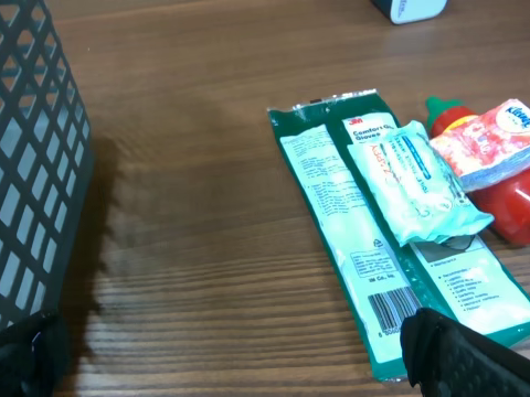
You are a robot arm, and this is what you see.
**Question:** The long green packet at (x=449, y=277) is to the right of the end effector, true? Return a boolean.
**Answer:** true

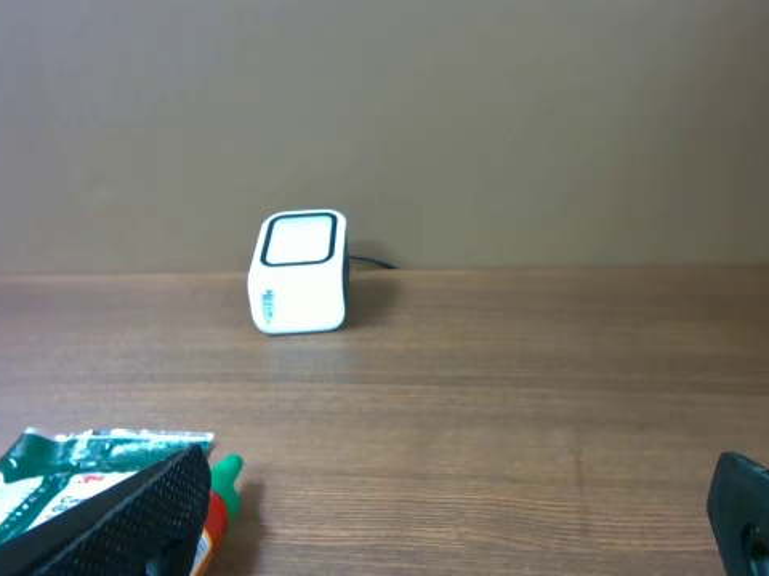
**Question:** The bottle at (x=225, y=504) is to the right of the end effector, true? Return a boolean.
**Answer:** false

